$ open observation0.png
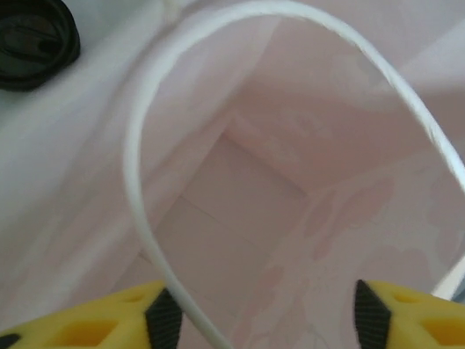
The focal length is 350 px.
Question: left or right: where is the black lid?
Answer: left

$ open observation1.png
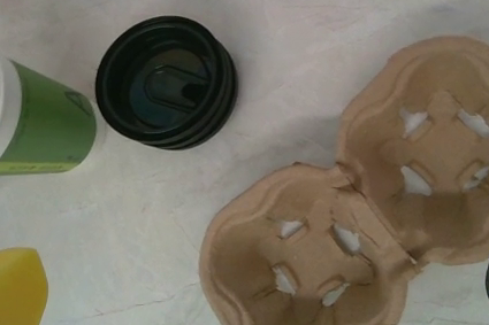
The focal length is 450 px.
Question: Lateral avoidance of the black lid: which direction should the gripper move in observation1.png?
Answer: right

